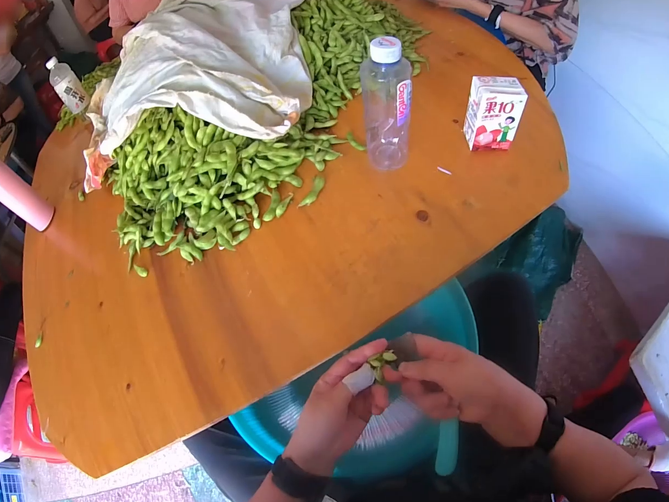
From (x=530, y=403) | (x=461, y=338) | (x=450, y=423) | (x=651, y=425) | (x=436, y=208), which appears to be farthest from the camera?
(x=651, y=425)

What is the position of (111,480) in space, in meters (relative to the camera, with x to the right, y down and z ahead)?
(-0.936, 0.909, 0.895)

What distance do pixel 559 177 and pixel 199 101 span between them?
52.3 cm

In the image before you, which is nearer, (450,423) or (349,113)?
(450,423)

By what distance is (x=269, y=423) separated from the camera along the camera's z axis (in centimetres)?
49.6

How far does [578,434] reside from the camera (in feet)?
0.761

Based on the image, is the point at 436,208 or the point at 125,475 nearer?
the point at 436,208

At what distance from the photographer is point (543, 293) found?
1.018 m

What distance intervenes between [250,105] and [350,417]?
0.414 m

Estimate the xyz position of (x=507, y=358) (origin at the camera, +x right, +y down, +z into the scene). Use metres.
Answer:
(0.259, 0.161, 0.440)

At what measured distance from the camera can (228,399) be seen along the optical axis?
13.31 inches

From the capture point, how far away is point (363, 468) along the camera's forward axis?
1.379 feet

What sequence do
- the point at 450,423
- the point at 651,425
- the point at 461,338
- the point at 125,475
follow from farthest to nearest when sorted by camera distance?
the point at 125,475, the point at 651,425, the point at 461,338, the point at 450,423

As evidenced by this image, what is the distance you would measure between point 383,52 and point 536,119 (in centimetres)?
33.8

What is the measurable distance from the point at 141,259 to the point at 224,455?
32.5 cm

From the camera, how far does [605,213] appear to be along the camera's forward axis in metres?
1.056

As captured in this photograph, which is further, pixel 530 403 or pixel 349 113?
pixel 349 113

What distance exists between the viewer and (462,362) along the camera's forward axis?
294 millimetres

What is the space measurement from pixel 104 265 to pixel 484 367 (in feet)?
1.798

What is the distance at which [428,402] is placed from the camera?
30.5 centimetres

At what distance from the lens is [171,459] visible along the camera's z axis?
968 millimetres

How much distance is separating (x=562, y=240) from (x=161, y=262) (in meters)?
1.281

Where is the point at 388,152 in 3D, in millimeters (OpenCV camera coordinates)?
(74, -138, 453)
